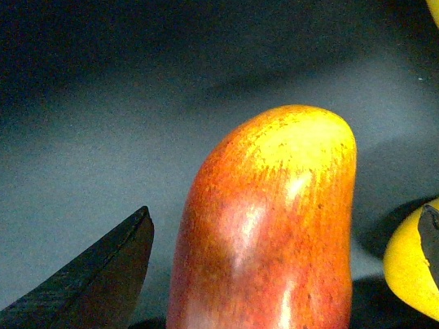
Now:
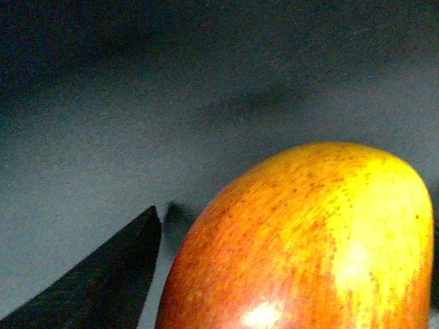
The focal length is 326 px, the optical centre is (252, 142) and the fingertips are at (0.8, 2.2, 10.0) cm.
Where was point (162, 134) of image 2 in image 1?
[179, 109]
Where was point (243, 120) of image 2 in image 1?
[240, 98]
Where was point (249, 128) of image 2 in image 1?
[245, 103]
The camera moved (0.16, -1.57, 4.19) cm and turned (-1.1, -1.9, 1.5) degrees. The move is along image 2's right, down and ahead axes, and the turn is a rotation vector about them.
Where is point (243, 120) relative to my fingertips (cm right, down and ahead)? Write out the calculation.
Same point in image 1: (240, 98)
Lens distortion: small
Corrected for the turn = (240, 98) rotated by (1.1, 1.9, -1.5) degrees = (250, 92)
Disparity in y = 92 - 120 = -28 px
Pixels from centre = 92 - 142 = -50 px
Depth = (focal length * move down - pixels from centre * move ahead) / disparity = (326 * (-1.57) - (-50) * 4.19) / (-28) = (-511.82 - (-209.5)) / (-28) = -302.32 / (-28) = 10.8 cm
Right of the camera = (x - centre x) * depth / focal length = (243 - 252) * 10.8 / 326 = -0.3 cm
Down from the camera = (y - centre y) * depth / focal length = (120 - 142) * 10.8 / 326 = -0.7 cm
Offset = (right, down, depth) - fingertips = (-0.3, -0.7, 10.8) - (0.8, 2.2, 10.0) = (-1.1, -2.9, 0.8) cm
Between the fingers? no
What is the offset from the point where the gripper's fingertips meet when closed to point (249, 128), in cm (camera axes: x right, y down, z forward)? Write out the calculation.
Same point in image 1: (245, 103)
Lens distortion: small
Corrected for the turn = (245, 103) rotated by (1.1, 1.9, -1.5) degrees = (255, 97)
Disparity in y = 97 - 128 = -31 px
Pixels from centre = 97 - 142 = -45 px
Depth = (focal length * move down - pixels from centre * move ahead) / disparity = (326 * (-1.57) - (-45) * 4.19) / (-31) = (-511.82 - (-188.55)) / (-31) = -323.27 / (-31) = 10.4 cm
Right of the camera = (x - centre x) * depth / focal length = (249 - 252) * 10.4 / 326 = -0.1 cm
Down from the camera = (y - centre y) * depth / focal length = (128 - 142) * 10.4 / 326 = -0.4 cm
Offset = (right, down, depth) - fingertips = (-0.1, -0.4, 10.4) - (0.8, 2.2, 10.0) = (-0.9, -2.6, 0.4) cm
Between the fingers? no
